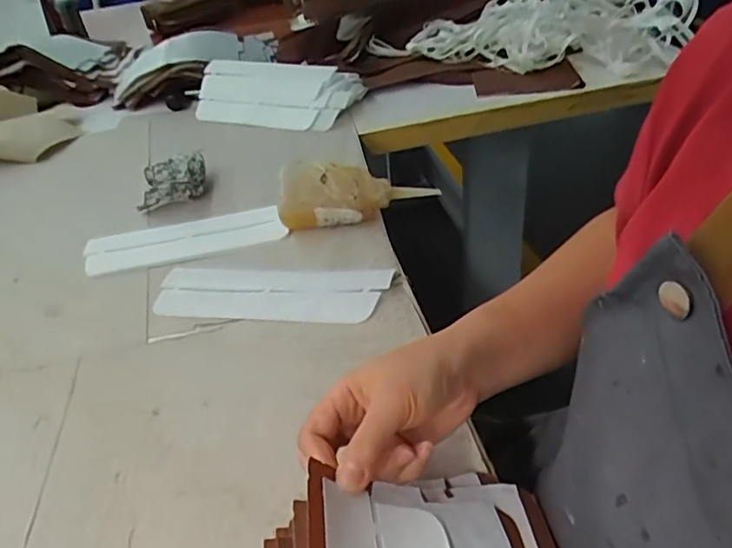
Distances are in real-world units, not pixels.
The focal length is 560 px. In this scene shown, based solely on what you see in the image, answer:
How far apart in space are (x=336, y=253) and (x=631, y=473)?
1.279ft

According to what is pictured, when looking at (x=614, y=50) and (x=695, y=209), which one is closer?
(x=695, y=209)

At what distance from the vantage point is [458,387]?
32.8 cm

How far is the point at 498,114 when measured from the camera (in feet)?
2.477

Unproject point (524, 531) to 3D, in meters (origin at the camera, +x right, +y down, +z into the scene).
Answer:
(0.088, 0.143, 0.314)

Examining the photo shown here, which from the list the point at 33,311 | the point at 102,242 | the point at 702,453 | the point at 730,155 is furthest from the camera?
the point at 102,242

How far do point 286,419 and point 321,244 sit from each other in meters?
0.219

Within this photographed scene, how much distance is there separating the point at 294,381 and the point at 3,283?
0.364 metres

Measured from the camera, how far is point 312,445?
0.307 m

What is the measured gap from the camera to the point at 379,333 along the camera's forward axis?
458 millimetres

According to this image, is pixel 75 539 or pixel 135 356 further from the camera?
pixel 135 356

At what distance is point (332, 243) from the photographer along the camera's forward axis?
1.917 feet

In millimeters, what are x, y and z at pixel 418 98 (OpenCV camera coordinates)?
(77, -255, 817)

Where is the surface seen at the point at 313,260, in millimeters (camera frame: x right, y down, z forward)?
(-53, -14, 569)

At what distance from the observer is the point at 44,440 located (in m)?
0.421

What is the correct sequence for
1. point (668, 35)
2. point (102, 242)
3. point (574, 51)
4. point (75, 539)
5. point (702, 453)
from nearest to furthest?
point (702, 453), point (75, 539), point (102, 242), point (668, 35), point (574, 51)

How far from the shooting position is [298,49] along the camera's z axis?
83.5 centimetres

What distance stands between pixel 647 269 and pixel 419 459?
0.536 feet

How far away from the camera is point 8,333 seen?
52.3cm

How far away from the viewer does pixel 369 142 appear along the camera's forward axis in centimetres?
72.8

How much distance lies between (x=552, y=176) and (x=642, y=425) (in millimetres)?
989

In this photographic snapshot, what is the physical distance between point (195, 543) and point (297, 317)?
203mm

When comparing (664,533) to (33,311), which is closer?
(664,533)
